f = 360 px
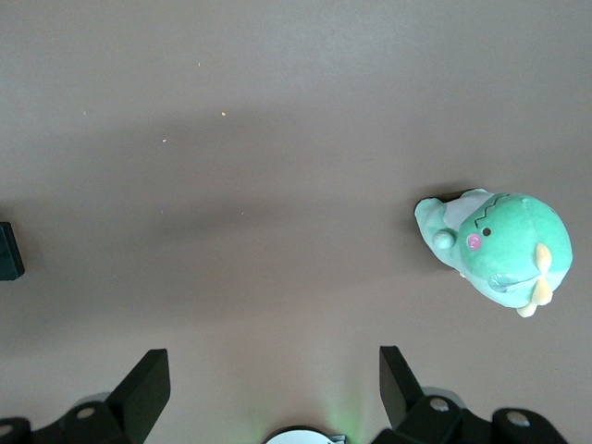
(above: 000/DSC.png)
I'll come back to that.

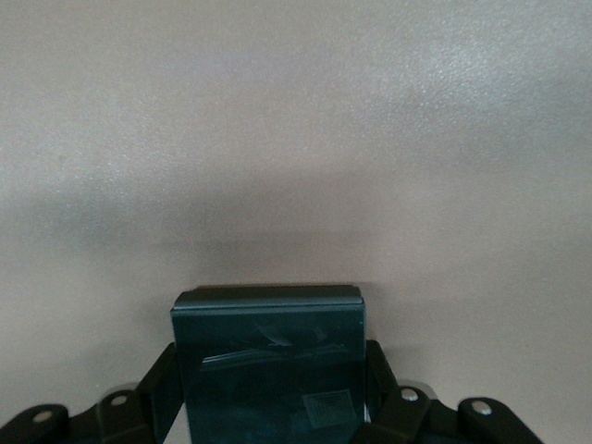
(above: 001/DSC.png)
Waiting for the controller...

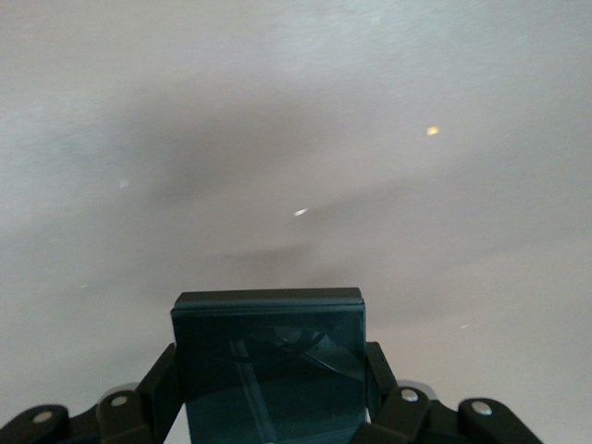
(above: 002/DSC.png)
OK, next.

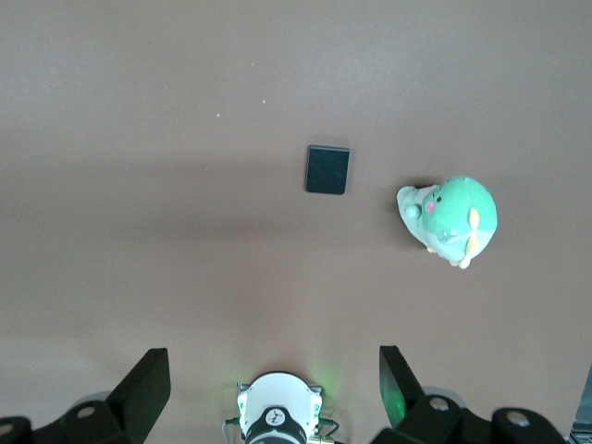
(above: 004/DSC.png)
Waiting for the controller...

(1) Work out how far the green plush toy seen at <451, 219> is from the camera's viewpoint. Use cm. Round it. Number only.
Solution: 50
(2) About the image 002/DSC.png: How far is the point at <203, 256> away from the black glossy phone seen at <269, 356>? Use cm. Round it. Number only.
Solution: 10
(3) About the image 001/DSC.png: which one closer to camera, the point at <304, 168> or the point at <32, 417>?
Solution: point at <32, 417>
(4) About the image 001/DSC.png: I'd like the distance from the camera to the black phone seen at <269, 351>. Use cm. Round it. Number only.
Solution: 13
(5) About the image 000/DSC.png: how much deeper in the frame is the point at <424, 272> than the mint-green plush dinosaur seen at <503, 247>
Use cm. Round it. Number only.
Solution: 20
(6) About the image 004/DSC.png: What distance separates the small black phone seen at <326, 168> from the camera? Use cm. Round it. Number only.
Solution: 64
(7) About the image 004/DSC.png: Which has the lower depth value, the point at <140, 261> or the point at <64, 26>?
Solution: point at <64, 26>
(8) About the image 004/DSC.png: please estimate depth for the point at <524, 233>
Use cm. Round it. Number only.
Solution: 68
